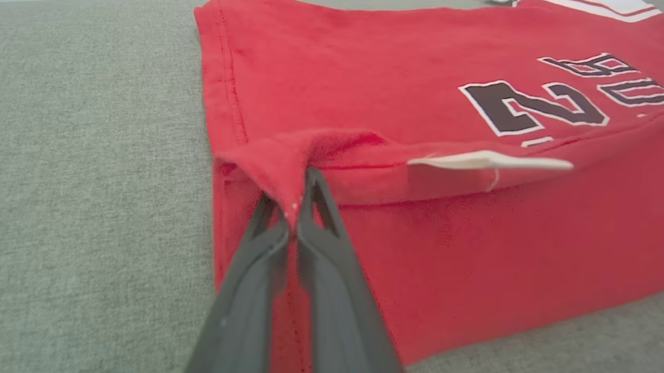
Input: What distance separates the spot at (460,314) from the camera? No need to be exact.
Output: About 14cm from the camera.
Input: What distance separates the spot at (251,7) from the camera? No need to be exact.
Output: About 26cm from the camera.
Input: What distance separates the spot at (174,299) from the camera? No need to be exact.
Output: About 13cm from the camera.
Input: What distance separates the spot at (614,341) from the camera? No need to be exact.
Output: About 15cm from the camera.
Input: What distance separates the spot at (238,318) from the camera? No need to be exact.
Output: About 6cm from the camera.
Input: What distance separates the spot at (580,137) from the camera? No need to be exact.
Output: About 21cm from the camera.
